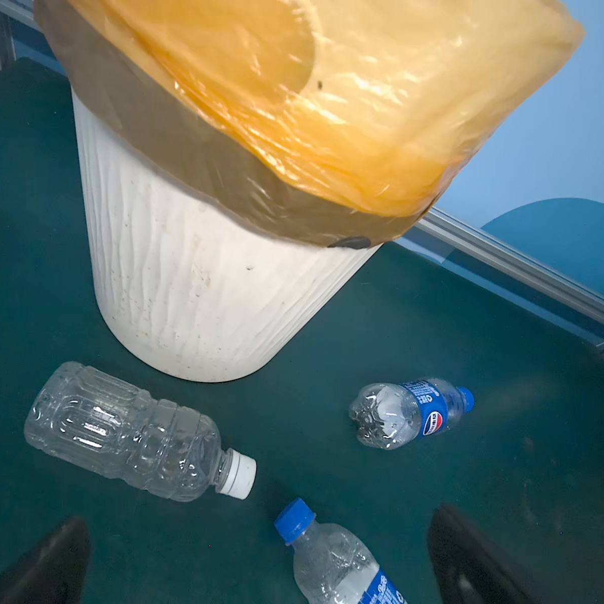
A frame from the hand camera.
> Is the gripper pointing at the white cap tightly enough, meaning within 2 inches?
no
> Depth of the blue-capped bottle at 395,411 from the viewer in inches?
about 12.7 inches
> Quick one: depth of the white cap in inches?
about 9.9 inches
